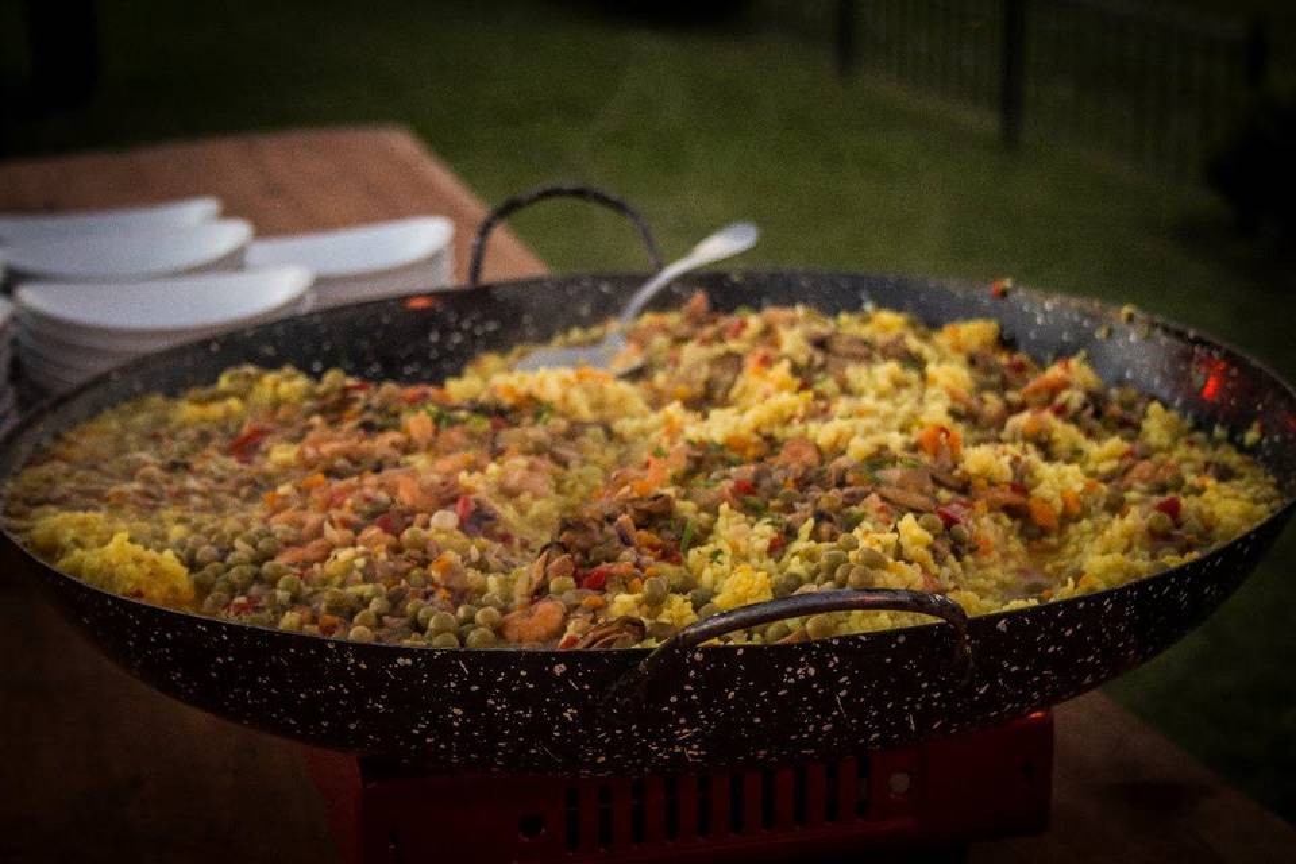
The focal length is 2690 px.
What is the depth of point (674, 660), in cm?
110.0
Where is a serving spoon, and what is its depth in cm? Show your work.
Position in the image: (641, 297)
Edge pixels: (523, 370), (752, 224)
Apparent size = sqrt((752 - 523)**2 + (370 - 224)**2) = 272 px
Physical size ~ 15.7 cm
Distance = focal length * physical size / apparent size = 2690 * 15.7 / 272 = 155.3 cm
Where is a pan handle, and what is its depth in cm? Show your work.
Position in the image: (782, 610)
Edge pixels: (612, 686), (955, 602)
Apparent size = sqrt((955 - 612)**2 + (686 - 602)**2) = 353 px
Physical size ~ 14.2 cm
Distance = focal length * physical size / apparent size = 2690 * 14.2 / 353 = 108.2 cm
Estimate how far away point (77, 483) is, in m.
1.352
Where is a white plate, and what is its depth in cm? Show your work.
Position in the image: (159, 304)
Edge pixels: (19, 312), (308, 290)
Apparent size = sqrt((308 - 19)**2 + (312 - 290)**2) = 290 px
Physical size ~ 17.9 cm
Distance = focal length * physical size / apparent size = 2690 * 17.9 / 290 = 166.0 cm
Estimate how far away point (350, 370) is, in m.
1.539
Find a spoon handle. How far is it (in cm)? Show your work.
Position in the image: (691, 262)
Edge pixels: (617, 319), (753, 226)
Apparent size = sqrt((753 - 617)**2 + (319 - 226)**2) = 165 px
Physical size ~ 9.6 cm
Distance = focal length * physical size / apparent size = 2690 * 9.6 / 165 = 156.5 cm
